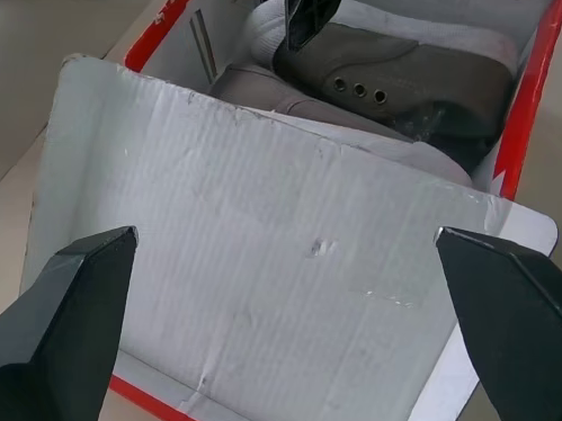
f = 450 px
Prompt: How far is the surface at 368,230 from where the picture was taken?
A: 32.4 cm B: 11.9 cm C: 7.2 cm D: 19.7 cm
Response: D

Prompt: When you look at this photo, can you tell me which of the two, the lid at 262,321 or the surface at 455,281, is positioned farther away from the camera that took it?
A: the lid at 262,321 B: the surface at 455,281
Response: A

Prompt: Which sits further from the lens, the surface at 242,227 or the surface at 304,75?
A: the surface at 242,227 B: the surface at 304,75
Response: B

